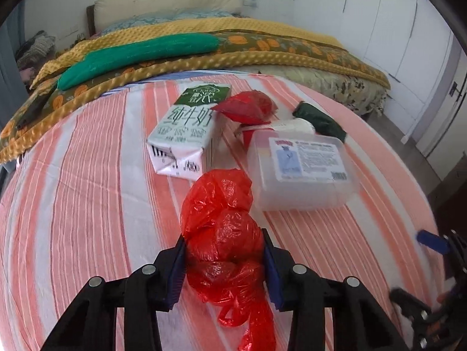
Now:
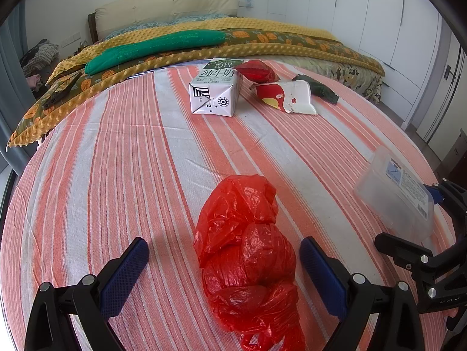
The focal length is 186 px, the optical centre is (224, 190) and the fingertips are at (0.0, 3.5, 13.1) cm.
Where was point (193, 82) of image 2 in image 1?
[153, 135]
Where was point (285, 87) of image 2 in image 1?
[281, 132]
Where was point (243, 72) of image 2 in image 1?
[226, 113]
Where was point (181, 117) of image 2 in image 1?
[143, 178]
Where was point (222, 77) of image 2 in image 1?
[193, 129]
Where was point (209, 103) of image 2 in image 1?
[176, 163]
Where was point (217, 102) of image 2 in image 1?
[185, 165]
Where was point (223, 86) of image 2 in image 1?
[189, 149]
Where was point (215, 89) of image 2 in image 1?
[180, 152]
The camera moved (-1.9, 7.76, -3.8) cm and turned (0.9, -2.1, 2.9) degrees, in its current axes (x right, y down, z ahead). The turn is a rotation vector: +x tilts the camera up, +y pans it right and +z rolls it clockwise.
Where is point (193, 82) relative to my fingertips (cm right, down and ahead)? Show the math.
In image 1: (153, 135)
Lens distortion: too large to triangulate
Estimated depth: about 16.9 cm
Right of the camera: about -3.3 cm
Down from the camera: about -11.3 cm
From the fingertips = (right, down, depth) - fingertips = (-3.3, -11.3, 16.9) - (0.0, 3.5, 13.1) = (-3.3, -14.8, 3.8) cm
If I closed now, would that point be between the fingertips? no
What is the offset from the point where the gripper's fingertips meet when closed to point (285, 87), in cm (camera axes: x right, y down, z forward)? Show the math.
In image 1: (281, 132)
Lens distortion: too large to triangulate
Estimated depth: about 20.4 cm
Right of the camera: about 7.7 cm
Down from the camera: about -13.3 cm
From the fingertips = (right, down, depth) - fingertips = (7.7, -13.3, 20.4) - (0.0, 3.5, 13.1) = (7.7, -16.8, 7.3) cm
If I closed now, would that point be between the fingertips? no
